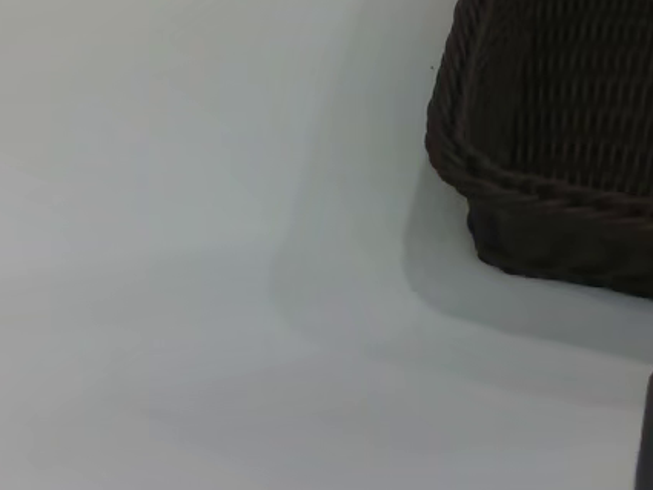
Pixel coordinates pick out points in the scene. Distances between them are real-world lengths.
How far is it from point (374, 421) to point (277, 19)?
27.1 cm

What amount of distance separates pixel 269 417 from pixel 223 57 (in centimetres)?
23.4

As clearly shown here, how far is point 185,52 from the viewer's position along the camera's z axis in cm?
57.9

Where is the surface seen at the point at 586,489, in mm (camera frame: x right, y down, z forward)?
(117, 111, 427)

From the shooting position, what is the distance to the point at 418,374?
463 mm

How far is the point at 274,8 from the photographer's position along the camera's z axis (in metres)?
0.595

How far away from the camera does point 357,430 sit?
1.478ft

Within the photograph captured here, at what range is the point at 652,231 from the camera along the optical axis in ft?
1.293

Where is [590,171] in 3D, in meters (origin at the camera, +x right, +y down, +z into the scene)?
(0.143, -0.040, 0.504)

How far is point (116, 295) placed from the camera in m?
0.498

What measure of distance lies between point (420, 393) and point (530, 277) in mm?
89

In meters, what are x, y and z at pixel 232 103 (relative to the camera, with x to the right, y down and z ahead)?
(-0.055, -0.084, 0.557)

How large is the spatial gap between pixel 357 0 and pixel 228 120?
0.121 metres

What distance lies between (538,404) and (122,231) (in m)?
0.239

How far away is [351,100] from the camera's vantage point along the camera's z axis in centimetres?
55.2

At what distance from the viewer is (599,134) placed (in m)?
0.516

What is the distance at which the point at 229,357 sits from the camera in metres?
0.475

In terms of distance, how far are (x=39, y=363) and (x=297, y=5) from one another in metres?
0.271
